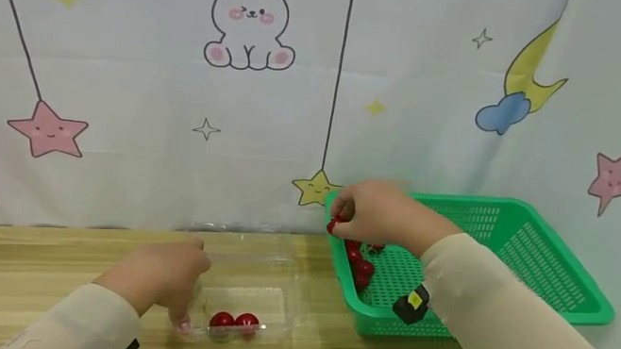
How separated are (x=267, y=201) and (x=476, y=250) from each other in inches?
15.40

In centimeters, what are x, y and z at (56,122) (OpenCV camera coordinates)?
(-35.0, -7.9, 61.5)

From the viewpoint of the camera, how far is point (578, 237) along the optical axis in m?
0.68

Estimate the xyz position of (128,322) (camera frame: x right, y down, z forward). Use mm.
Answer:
(-170, 153, 413)

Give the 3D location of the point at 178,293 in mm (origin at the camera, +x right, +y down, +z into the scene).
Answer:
(-143, 143, 484)

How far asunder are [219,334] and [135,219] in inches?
10.76

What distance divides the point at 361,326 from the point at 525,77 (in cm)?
44.5

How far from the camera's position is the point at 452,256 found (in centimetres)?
45.8

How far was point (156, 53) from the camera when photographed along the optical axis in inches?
23.20

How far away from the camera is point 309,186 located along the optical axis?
0.76m

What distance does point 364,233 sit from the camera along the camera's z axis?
1.804ft

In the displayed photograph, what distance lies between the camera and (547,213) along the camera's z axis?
0.75 metres

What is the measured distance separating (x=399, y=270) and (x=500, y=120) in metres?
0.29

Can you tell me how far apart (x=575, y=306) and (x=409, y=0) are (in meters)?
0.49

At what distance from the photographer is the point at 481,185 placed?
2.598 ft

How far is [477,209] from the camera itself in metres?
0.79

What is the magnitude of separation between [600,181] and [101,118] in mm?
708

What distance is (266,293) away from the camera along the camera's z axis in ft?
2.20
